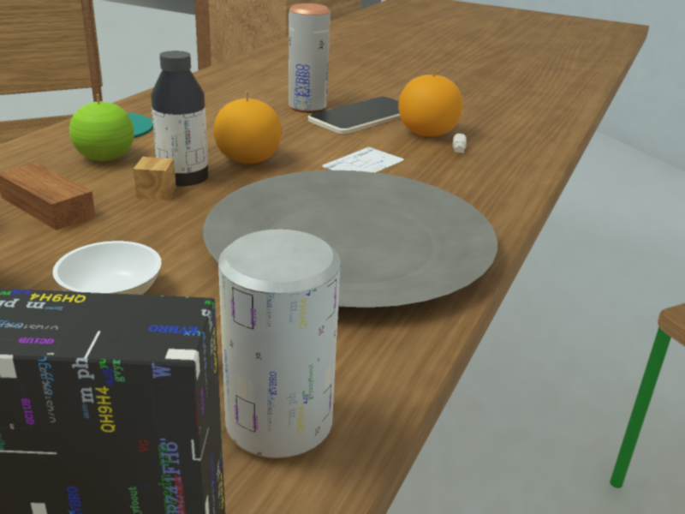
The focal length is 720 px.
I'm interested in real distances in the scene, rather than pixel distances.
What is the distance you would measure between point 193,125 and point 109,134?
4.13 inches

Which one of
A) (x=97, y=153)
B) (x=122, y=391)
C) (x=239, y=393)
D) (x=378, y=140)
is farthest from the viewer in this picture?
(x=378, y=140)

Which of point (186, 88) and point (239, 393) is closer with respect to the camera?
point (239, 393)

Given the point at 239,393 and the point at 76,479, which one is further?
the point at 239,393

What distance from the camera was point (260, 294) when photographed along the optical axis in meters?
0.367

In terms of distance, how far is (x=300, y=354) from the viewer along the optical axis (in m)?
0.388

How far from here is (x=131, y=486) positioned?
0.824 feet

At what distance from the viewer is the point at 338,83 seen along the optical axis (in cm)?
111.0

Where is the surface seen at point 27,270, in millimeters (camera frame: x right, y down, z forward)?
(-259, 11, 598)

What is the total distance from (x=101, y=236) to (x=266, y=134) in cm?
21.8

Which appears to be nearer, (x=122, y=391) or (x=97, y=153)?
(x=122, y=391)

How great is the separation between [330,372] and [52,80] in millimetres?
2077

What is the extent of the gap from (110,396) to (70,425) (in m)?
0.019

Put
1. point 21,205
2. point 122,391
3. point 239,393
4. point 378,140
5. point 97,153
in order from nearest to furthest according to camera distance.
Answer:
1. point 122,391
2. point 239,393
3. point 21,205
4. point 97,153
5. point 378,140

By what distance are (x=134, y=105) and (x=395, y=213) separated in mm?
451

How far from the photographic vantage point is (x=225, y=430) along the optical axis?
446mm

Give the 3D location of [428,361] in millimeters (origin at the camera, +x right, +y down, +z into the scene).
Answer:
(61, 75, 515)

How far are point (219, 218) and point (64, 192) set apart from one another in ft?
0.482

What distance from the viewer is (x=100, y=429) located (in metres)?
0.238

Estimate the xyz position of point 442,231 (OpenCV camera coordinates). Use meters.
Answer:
(0.093, -0.024, 0.675)

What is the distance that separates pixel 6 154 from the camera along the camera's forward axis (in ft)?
2.650

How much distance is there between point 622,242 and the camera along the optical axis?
2697mm

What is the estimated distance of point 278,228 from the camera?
0.674 metres
